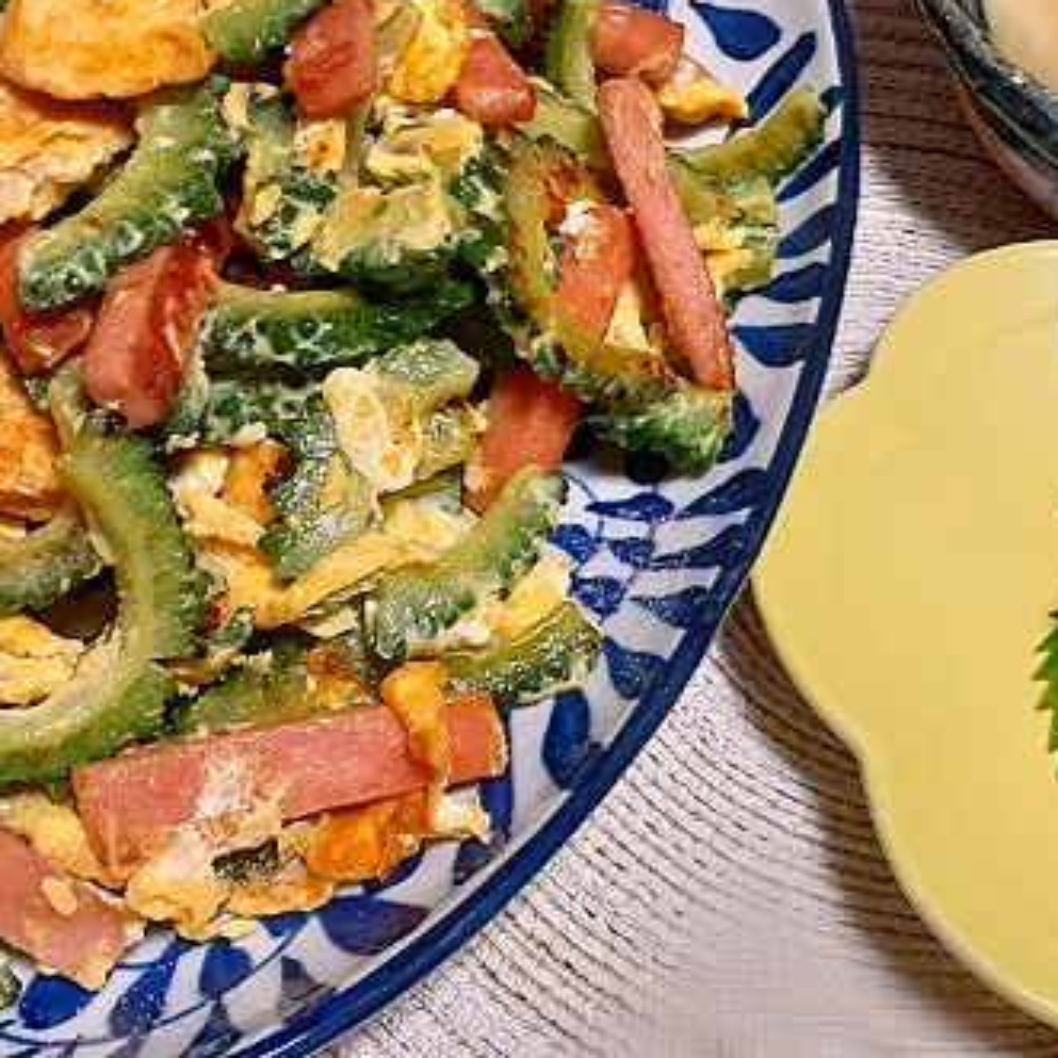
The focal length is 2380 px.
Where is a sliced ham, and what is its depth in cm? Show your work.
Location: (270, 775)
Endpoints: (78, 810), (500, 730)
Apparent span = √((500 - 78)² + (810 - 730)²) = 430 px
Real span ≈ 5.4 cm
Depth = focal length × real span / apparent span = 2380 × 5.4 / 430 = 29.9 cm
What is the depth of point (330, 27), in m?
0.319
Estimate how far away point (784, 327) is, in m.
0.346
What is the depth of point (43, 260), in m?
0.303
